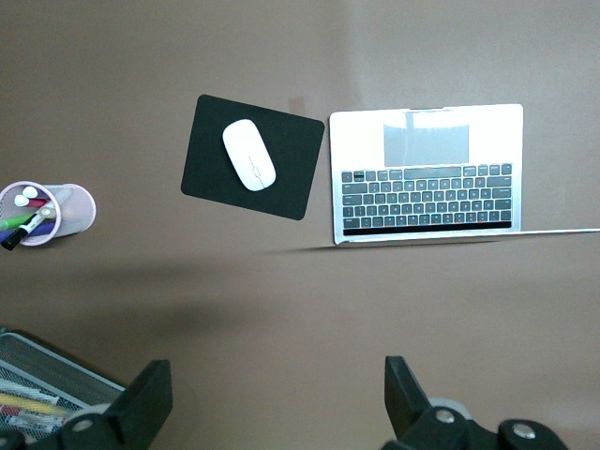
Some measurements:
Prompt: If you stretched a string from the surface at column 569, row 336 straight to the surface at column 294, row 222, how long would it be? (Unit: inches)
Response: About 19.8 in, straight-line.

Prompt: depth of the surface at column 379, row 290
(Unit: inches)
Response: It's 23.9 in away.

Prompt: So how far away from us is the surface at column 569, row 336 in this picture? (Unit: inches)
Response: Around 24.0 in.

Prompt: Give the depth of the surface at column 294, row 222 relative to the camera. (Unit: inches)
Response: The depth is 23.5 in.

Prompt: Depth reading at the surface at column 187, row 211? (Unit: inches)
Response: That's 23.5 in.

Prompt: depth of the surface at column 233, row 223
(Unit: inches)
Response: The depth is 23.6 in.

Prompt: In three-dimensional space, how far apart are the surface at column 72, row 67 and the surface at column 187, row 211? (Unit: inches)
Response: Just about 11.5 in.

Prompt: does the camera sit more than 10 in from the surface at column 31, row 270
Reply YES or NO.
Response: YES

